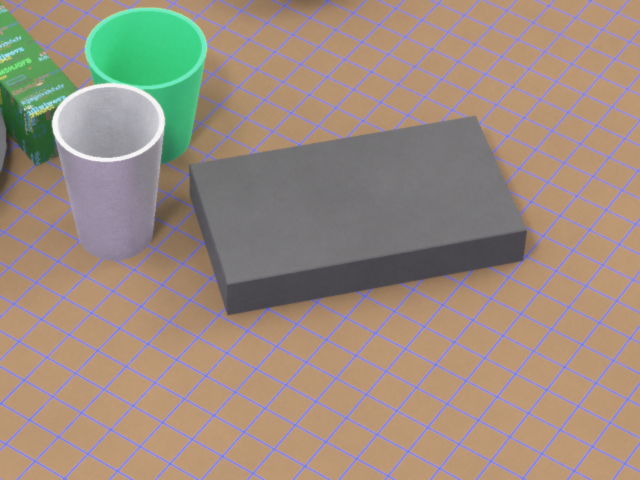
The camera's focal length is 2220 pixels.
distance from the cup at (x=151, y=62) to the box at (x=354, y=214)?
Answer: About 19cm, straight-line.
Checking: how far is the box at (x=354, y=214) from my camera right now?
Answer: Roughly 141cm.
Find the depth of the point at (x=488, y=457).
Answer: Somewhere near 132cm.
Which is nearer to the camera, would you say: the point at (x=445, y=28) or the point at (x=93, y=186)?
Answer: The point at (x=93, y=186), it seems.
